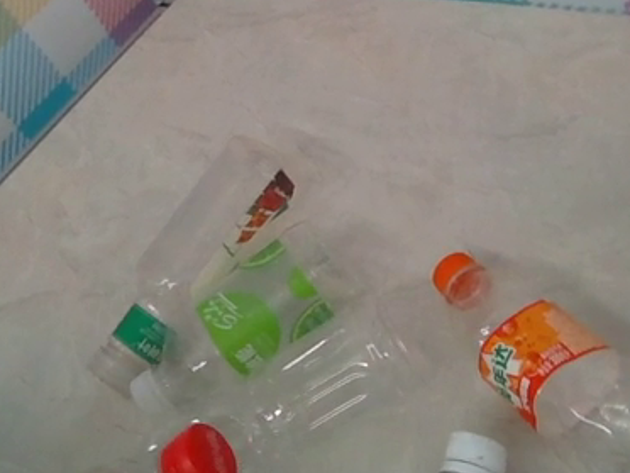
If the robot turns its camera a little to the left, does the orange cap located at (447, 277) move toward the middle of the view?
no

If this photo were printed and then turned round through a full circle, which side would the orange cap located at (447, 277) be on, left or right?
right

